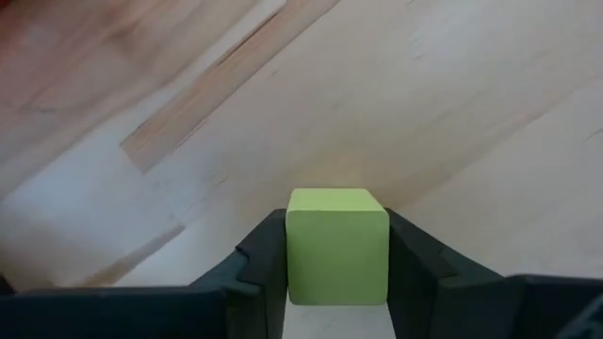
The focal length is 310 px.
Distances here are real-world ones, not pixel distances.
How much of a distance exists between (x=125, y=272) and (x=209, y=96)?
84 mm

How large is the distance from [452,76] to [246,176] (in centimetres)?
8.5

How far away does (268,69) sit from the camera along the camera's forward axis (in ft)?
0.37

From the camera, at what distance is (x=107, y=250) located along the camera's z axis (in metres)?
0.13

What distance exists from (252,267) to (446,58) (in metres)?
0.10

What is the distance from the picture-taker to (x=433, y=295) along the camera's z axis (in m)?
0.06

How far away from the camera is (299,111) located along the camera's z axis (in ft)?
0.38

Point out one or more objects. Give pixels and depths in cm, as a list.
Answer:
- light green block (336,242): 8.7 cm

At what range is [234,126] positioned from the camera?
11.8 centimetres

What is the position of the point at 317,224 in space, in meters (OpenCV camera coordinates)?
(0.004, 0.015, 0.086)

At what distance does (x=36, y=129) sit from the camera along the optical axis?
4.89 inches

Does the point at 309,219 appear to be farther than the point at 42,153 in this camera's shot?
No

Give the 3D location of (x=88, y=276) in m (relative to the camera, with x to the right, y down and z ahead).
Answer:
(-0.094, 0.045, 0.132)

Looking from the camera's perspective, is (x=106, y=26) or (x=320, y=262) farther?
(x=106, y=26)

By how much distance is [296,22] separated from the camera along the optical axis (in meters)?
0.11

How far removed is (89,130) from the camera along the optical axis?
122 mm

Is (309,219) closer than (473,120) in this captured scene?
Yes

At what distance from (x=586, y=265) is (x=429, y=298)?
0.309 ft
